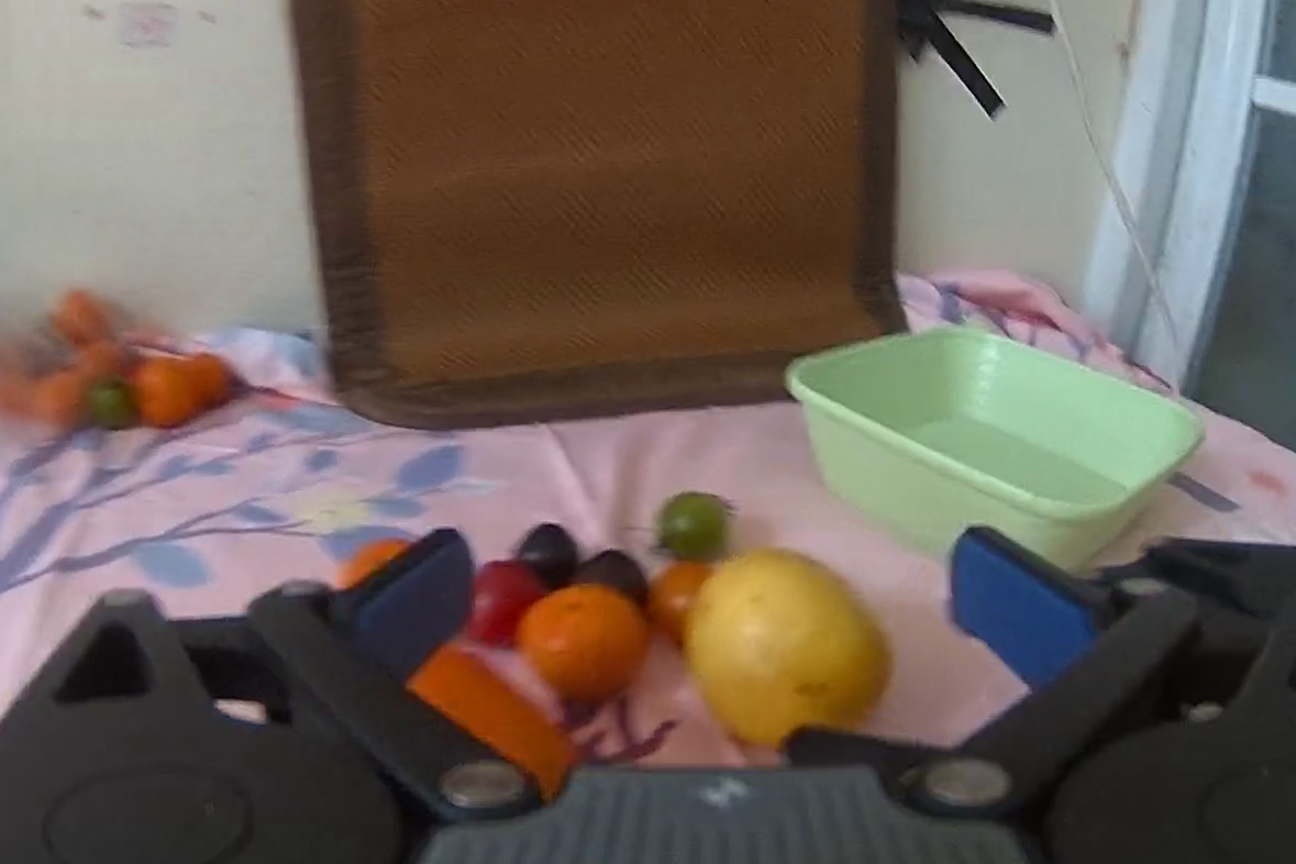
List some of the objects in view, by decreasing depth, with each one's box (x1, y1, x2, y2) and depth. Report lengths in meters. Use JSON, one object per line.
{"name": "light green plastic basin", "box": [787, 328, 1203, 568], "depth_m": 0.457}
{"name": "orange carrot", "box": [51, 289, 114, 346], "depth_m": 0.373}
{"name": "orange carrot", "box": [76, 340, 131, 380], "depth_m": 0.372}
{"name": "green lime", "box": [87, 379, 139, 431], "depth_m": 0.351}
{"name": "orange carrot", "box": [33, 368, 89, 433], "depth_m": 0.336}
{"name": "green lime", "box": [656, 491, 731, 561], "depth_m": 0.318}
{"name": "red fruit", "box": [465, 561, 546, 647], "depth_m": 0.256}
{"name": "yellow round fruit", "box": [686, 550, 890, 747], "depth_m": 0.212}

